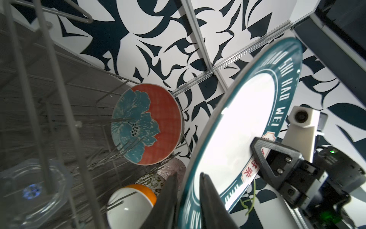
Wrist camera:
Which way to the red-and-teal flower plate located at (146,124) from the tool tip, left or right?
Left, no doubt.
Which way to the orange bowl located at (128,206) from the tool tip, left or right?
Left, no doubt.
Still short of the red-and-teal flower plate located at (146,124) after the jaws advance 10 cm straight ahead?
yep
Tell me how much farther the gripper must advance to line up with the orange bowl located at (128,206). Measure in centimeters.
Roughly 10.4 cm ahead of the tips.
